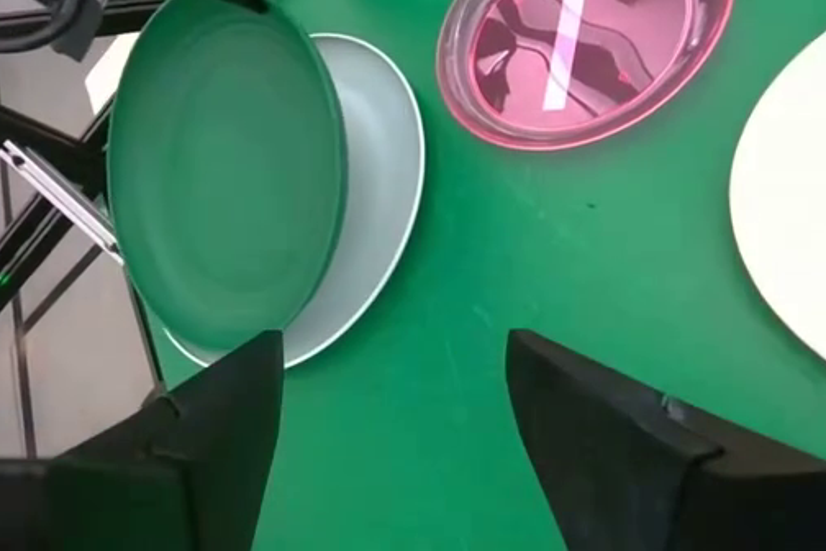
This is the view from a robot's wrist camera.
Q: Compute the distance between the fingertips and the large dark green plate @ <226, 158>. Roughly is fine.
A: about 0.30 m
